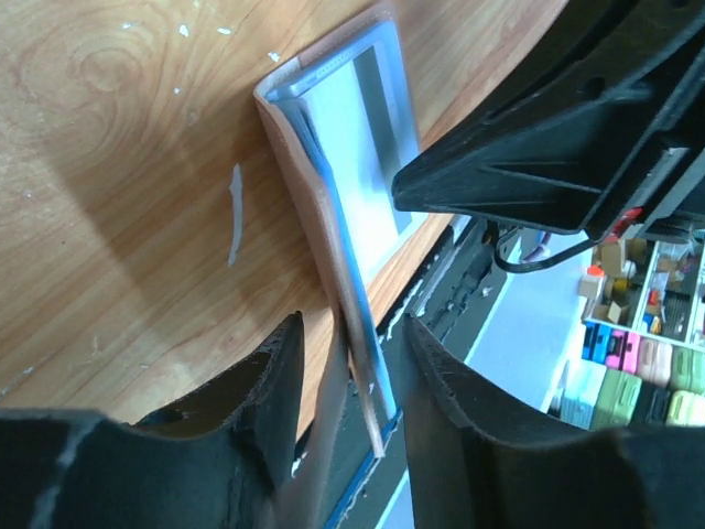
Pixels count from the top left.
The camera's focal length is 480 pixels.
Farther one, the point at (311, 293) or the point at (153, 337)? The point at (311, 293).
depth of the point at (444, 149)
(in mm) 184 mm.
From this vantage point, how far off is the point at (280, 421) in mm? 96 mm.
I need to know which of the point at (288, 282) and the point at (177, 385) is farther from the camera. The point at (288, 282).
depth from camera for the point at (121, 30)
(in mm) 118 mm.
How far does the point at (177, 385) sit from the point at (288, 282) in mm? 56 mm.
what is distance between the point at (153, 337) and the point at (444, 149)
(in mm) 123 mm.
